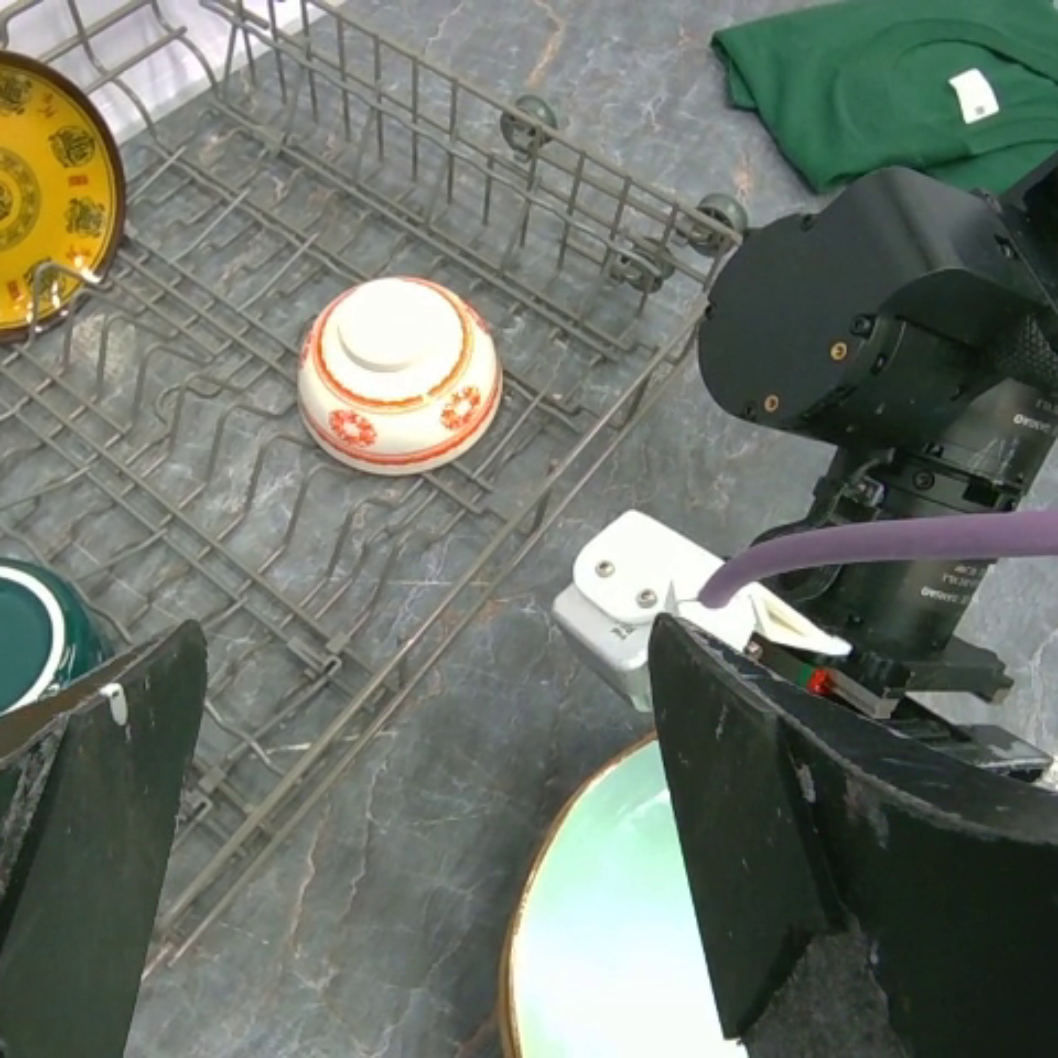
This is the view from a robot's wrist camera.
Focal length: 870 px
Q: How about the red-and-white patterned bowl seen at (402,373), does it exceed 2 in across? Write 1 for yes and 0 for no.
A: 1
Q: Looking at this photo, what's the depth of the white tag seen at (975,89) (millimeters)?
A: 595 mm.
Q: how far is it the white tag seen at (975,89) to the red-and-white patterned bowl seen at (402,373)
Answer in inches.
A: 19.1 in.
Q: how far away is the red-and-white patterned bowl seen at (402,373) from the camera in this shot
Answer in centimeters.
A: 42.7 cm.
